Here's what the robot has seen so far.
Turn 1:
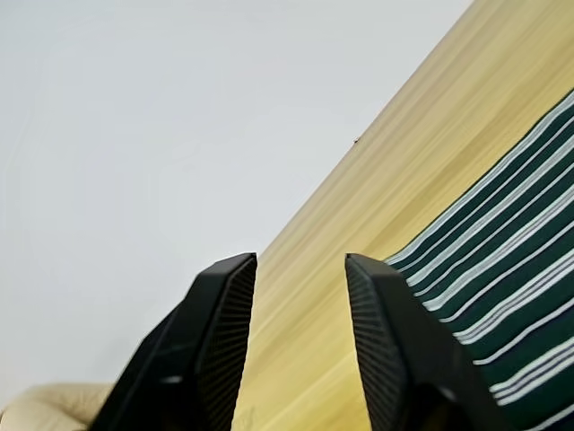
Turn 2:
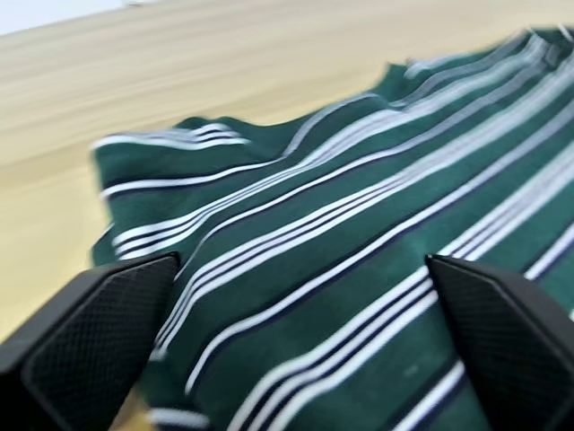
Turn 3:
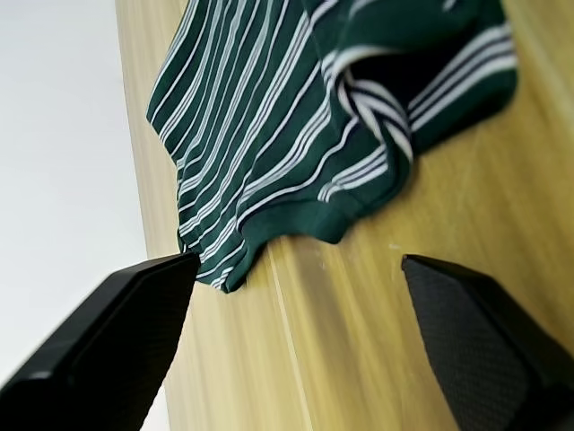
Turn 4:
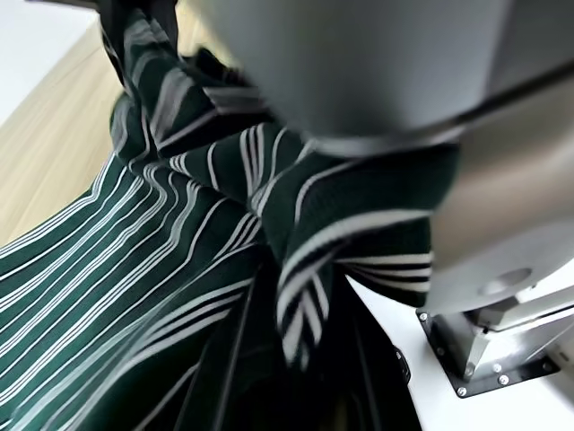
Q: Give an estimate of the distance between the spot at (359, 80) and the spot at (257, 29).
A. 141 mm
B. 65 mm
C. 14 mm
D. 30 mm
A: D.
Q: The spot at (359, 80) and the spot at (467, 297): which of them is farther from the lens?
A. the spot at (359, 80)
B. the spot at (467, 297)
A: B.
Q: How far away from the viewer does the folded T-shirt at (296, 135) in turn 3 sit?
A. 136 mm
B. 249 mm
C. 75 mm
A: A.
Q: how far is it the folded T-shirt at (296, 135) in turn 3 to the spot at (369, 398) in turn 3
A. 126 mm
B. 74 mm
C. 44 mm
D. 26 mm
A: A.
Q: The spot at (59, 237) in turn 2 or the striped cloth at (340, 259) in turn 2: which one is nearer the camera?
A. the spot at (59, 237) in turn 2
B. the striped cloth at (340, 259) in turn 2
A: B.
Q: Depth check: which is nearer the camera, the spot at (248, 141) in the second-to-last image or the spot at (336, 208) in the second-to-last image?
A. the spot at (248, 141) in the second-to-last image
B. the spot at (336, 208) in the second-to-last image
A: B.
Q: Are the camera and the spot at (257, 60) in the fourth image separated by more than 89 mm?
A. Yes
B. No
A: B.
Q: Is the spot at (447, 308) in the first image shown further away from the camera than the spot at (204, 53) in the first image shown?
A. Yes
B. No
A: B.
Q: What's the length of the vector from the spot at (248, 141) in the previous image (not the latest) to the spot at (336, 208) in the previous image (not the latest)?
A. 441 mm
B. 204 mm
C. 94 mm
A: C.
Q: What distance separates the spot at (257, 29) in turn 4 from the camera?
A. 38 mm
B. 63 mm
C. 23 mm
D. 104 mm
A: B.
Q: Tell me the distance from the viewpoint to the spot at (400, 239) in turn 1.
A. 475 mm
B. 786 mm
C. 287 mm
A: C.
